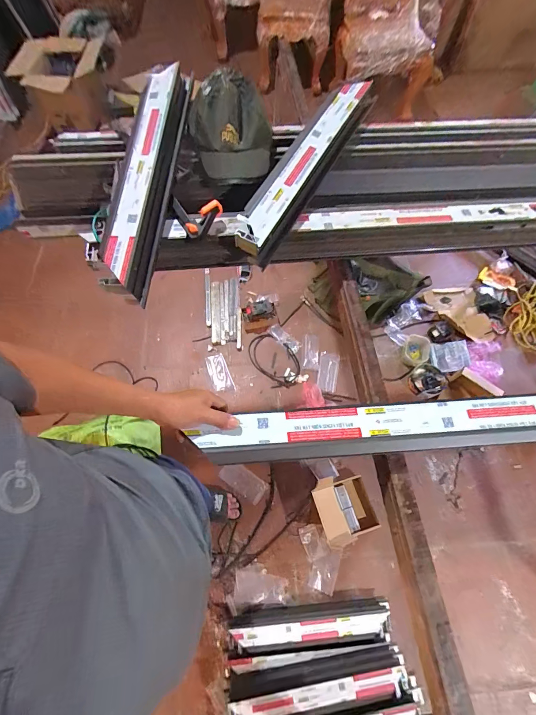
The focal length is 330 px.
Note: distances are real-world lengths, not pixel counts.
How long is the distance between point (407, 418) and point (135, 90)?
193.0 cm

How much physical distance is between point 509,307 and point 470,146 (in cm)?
117.6

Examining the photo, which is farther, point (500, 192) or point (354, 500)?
point (354, 500)

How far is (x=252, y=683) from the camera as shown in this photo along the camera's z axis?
102.8cm

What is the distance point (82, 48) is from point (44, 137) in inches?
20.37

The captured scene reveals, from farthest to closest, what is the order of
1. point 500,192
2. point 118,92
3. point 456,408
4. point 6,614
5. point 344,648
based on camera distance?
point 118,92, point 344,648, point 500,192, point 456,408, point 6,614

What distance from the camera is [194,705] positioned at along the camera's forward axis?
1.032 meters

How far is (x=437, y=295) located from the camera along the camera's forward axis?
1.738m

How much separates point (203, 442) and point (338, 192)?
1.974ft

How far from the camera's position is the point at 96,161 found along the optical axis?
0.712 m

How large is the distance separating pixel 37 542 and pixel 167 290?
5.153 feet

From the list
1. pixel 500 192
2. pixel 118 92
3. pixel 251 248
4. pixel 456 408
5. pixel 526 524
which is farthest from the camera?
pixel 118 92

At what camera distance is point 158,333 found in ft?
5.113

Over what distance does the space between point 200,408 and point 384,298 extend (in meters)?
1.328

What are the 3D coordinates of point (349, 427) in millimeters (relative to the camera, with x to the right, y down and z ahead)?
(134, 115, 549)

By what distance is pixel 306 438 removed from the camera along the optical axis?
1.772 ft

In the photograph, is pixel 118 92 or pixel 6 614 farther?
pixel 118 92

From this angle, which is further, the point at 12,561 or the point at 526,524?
the point at 526,524

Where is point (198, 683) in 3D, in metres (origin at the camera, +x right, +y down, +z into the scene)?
(-0.217, 1.019, 1.046)

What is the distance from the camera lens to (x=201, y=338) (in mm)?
1571

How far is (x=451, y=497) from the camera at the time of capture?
4.331 ft

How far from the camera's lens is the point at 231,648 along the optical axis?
3.512 ft

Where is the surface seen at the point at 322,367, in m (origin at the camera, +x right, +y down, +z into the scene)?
(0.251, 0.047, 1.531)
